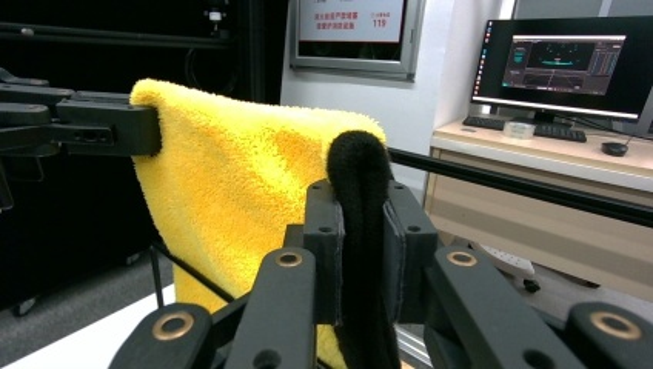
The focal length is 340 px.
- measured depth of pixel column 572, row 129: 1.31 m.
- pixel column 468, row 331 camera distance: 0.05 m.
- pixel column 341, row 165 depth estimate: 0.09 m.
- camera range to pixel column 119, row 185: 1.45 m.
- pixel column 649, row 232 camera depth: 0.99 m.
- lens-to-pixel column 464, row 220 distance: 1.34 m.
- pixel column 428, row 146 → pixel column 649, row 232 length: 0.71 m.
